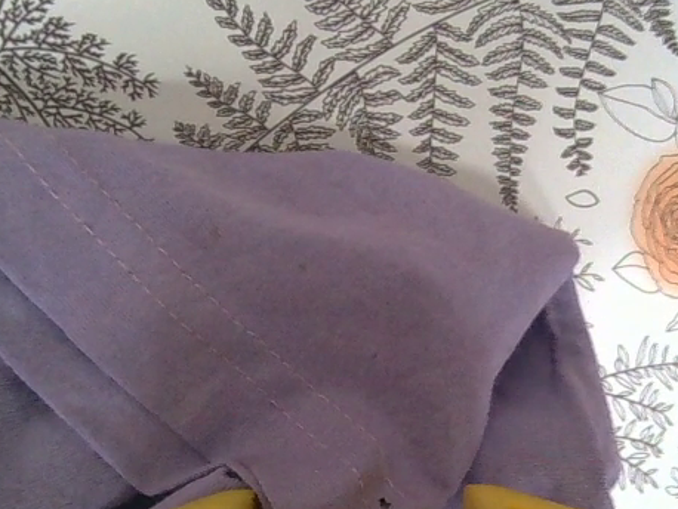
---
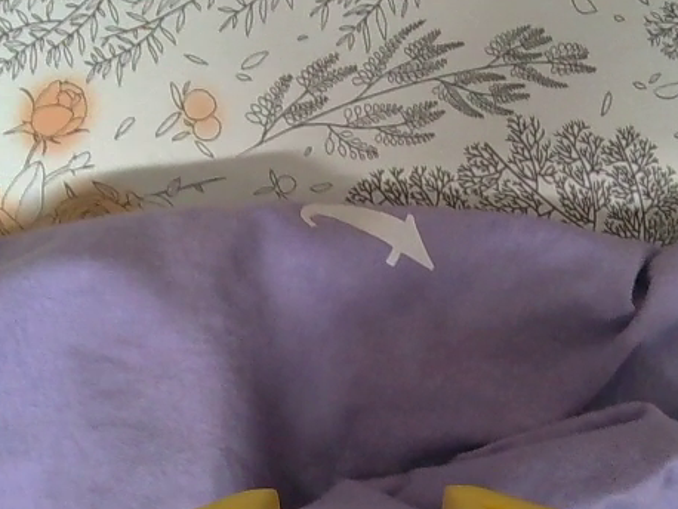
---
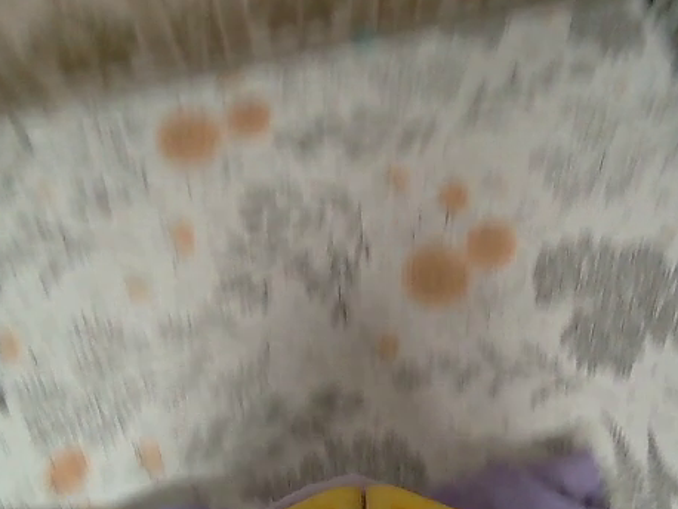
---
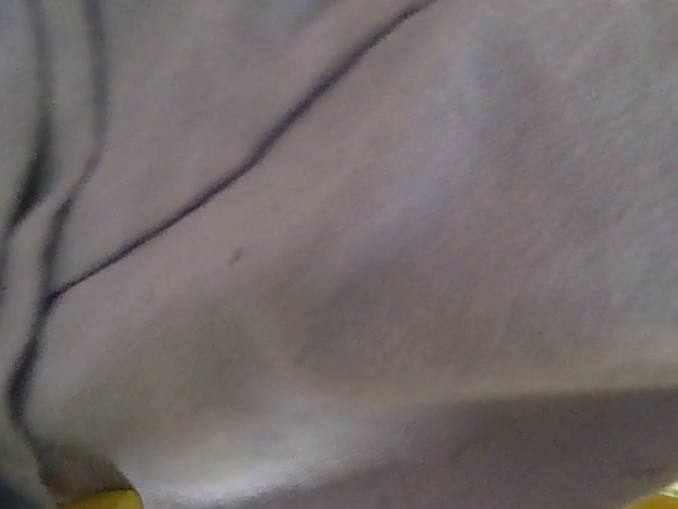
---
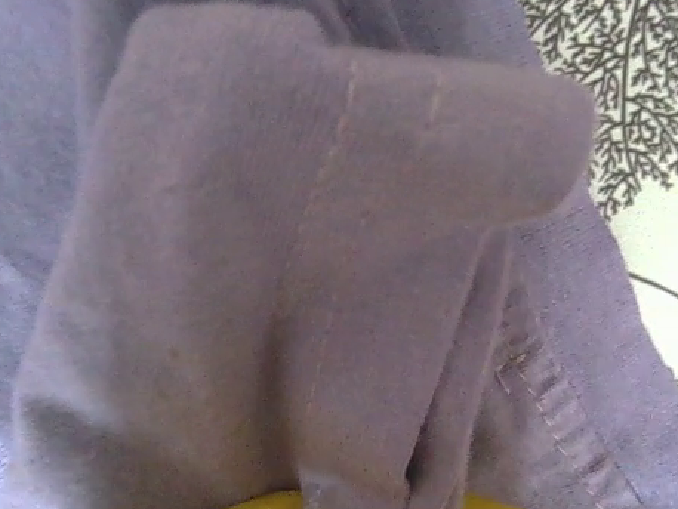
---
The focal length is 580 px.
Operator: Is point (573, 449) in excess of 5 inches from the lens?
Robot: No
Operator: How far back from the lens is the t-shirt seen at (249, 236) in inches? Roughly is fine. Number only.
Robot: 3
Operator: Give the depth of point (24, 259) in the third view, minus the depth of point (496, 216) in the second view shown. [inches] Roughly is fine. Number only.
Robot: 7
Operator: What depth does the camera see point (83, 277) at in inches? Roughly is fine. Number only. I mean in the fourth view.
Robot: 3
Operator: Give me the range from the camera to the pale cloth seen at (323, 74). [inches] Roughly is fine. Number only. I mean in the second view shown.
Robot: 7
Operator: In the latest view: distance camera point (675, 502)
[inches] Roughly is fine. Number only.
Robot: 3
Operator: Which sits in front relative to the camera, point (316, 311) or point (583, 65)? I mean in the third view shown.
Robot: point (316, 311)
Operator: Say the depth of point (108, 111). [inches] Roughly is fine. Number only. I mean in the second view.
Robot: 7
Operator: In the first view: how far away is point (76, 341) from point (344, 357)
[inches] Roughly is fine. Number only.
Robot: 2
